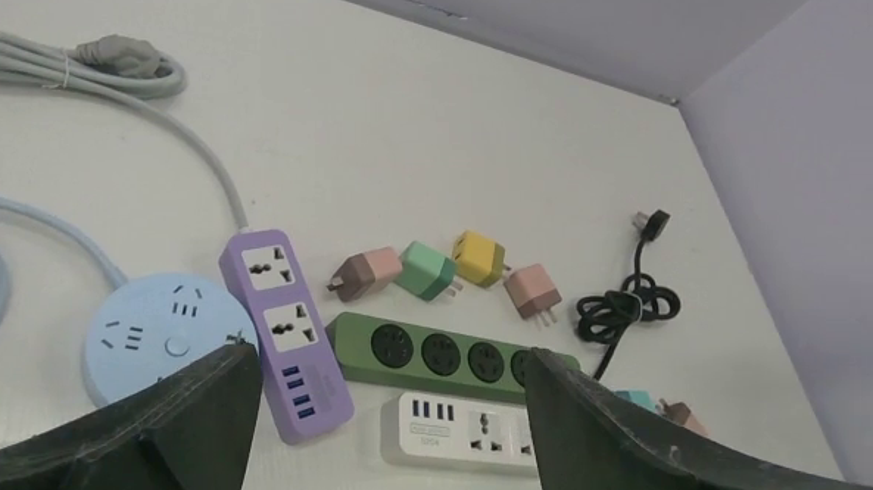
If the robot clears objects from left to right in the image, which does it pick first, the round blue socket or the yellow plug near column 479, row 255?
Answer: the round blue socket
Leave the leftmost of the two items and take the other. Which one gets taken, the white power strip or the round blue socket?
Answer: the white power strip
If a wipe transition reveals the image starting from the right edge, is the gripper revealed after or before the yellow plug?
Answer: after
